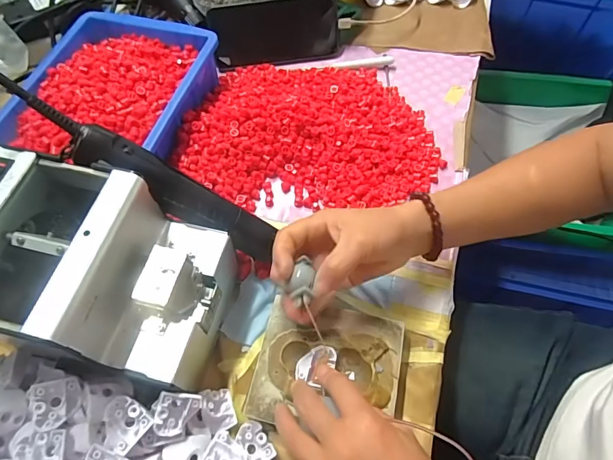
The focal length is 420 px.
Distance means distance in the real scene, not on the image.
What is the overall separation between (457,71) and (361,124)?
0.179 m

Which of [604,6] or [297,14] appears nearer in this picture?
[297,14]

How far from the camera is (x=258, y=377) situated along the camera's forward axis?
0.345m

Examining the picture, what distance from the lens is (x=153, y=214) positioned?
0.347m

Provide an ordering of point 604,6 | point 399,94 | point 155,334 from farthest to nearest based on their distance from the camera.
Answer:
point 604,6, point 399,94, point 155,334

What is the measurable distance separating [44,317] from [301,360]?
0.621 ft

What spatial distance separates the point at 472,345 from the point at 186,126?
388mm

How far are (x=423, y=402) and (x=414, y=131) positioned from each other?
0.293 meters

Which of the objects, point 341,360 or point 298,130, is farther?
point 298,130

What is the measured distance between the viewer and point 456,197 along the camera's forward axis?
0.350 metres

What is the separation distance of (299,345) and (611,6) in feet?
3.640

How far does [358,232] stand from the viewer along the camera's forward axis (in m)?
0.319

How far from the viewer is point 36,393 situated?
0.298 metres

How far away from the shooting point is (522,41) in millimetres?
1015

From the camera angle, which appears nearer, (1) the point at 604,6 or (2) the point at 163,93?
(2) the point at 163,93

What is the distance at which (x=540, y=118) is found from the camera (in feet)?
3.033

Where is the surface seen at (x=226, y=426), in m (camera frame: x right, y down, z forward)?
(-0.064, 0.157, 0.335)

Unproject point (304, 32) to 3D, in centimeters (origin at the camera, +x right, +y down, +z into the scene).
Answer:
(-0.3, -28.3, 59.9)

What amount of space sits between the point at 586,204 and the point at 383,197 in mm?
179

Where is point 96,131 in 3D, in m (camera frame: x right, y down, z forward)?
(-0.163, -0.076, 0.322)

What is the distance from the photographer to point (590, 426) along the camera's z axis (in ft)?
1.158

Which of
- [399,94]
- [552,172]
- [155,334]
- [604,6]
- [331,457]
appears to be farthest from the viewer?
[604,6]

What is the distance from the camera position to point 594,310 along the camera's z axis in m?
0.831
